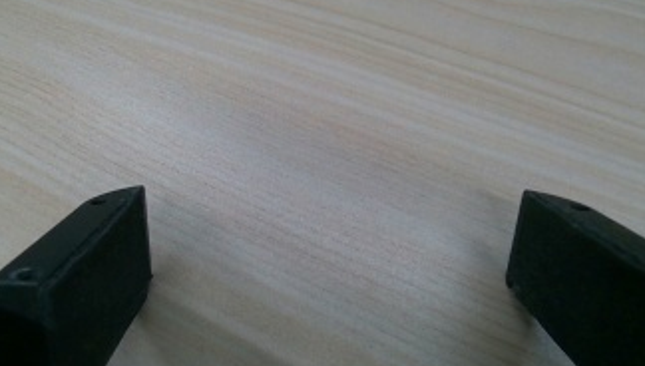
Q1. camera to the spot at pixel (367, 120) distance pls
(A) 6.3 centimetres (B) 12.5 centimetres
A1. B

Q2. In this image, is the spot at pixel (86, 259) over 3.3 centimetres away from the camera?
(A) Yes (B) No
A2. A

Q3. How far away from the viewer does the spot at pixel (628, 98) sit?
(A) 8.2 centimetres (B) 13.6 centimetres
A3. B

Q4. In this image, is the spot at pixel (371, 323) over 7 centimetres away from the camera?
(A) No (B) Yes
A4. B

